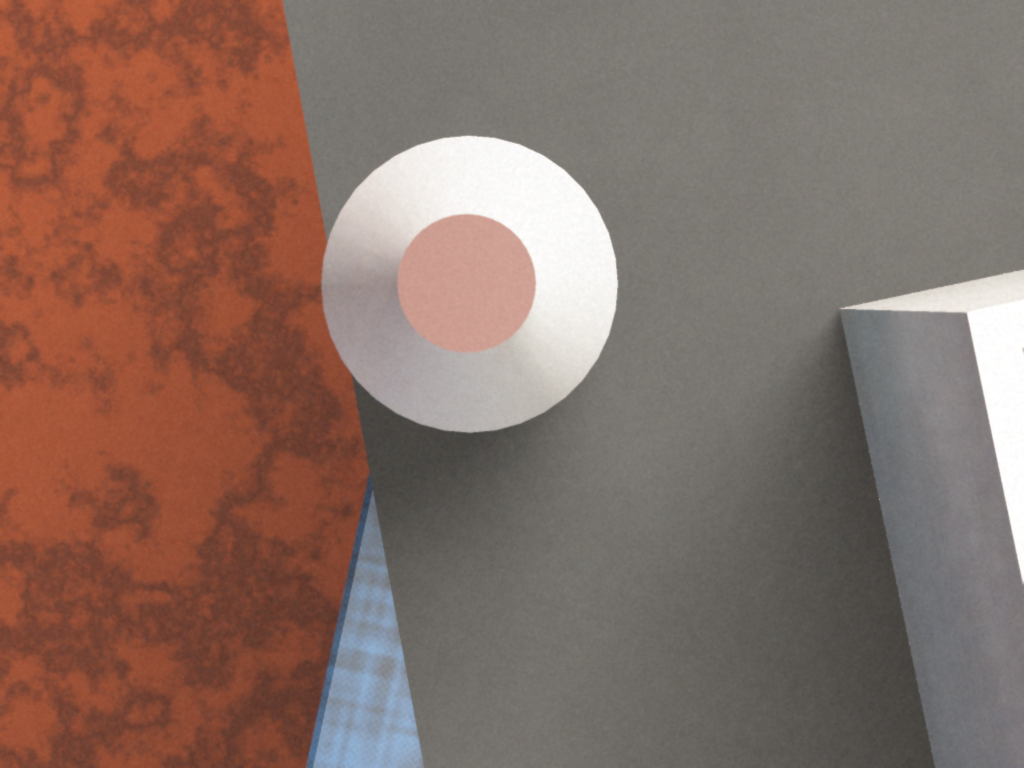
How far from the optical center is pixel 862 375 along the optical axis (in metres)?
0.786

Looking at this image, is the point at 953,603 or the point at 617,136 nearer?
the point at 953,603

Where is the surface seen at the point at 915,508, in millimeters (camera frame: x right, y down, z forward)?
(103, 32, 734)

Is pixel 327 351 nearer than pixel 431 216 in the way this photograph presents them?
No

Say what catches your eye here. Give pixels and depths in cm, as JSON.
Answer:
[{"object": "bottle", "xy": [469, 284], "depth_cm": 61.8}]

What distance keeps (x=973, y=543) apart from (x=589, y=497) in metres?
0.181

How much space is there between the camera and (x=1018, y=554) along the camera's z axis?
58.8 cm

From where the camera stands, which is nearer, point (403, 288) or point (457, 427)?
point (403, 288)

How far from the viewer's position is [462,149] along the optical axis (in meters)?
0.668

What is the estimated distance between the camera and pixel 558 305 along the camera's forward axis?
2.138 ft

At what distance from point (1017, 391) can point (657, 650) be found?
0.794ft

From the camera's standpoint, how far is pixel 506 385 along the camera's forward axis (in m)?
0.659

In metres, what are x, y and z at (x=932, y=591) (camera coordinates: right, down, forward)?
(0.108, 0.053, 0.735)

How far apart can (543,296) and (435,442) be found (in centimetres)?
16.8

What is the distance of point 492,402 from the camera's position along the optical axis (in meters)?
0.664

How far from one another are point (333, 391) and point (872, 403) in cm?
79.2

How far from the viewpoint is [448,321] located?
618 millimetres

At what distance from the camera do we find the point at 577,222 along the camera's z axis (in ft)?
2.180
